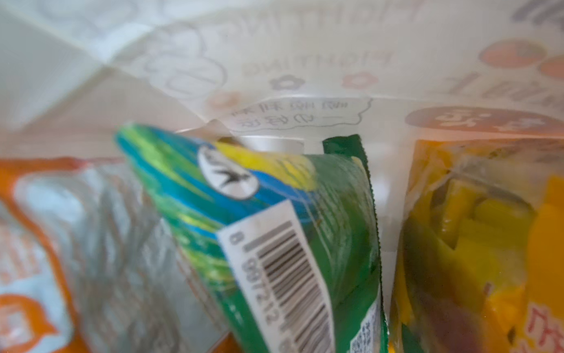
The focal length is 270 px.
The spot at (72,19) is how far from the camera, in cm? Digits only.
5.8
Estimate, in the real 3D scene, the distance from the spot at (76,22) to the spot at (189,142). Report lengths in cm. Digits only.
2.7
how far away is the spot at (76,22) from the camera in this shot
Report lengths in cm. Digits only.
5.8
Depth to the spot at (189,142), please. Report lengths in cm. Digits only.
5.9
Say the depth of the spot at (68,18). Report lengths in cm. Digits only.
5.7
